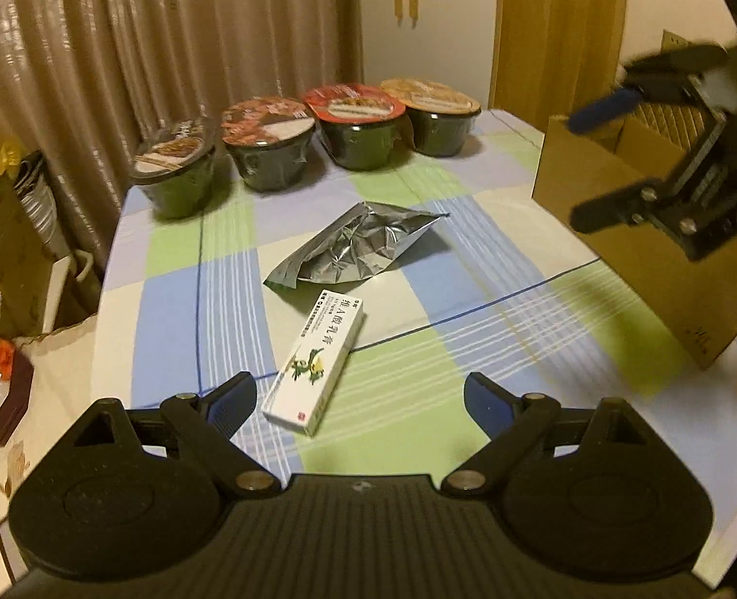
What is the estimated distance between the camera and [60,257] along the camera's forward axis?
0.999 metres

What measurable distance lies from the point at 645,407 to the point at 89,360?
919 millimetres

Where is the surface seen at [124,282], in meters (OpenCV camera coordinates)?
(-0.294, -0.019, 0.366)

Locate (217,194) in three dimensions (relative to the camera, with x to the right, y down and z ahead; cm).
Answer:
(-22.0, -15.2, 48.0)

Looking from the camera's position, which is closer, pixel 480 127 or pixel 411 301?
pixel 411 301

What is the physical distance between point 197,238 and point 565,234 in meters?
0.466

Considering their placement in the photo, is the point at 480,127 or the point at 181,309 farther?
the point at 480,127

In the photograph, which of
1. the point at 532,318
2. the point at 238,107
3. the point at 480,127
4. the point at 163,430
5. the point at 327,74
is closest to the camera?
the point at 163,430

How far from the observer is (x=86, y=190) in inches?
42.52

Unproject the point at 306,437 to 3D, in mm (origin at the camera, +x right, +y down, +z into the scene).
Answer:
(-46, 104, 257)

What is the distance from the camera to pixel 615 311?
12.80 inches

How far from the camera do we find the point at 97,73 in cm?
79.1

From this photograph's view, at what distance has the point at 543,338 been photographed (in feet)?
1.015

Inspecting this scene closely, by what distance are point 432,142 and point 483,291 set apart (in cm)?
28.0

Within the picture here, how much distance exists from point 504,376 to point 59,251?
1472 millimetres

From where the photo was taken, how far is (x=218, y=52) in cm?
103.4

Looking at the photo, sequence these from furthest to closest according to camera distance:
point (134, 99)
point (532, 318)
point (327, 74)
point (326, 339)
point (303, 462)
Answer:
1. point (327, 74)
2. point (134, 99)
3. point (532, 318)
4. point (326, 339)
5. point (303, 462)

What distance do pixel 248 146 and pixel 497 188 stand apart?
34.0 cm

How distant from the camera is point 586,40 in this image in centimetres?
61.5

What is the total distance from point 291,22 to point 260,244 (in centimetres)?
115.5

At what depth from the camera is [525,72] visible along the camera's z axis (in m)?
0.643

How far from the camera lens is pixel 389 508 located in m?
0.055

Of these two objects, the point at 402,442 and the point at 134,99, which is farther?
the point at 134,99
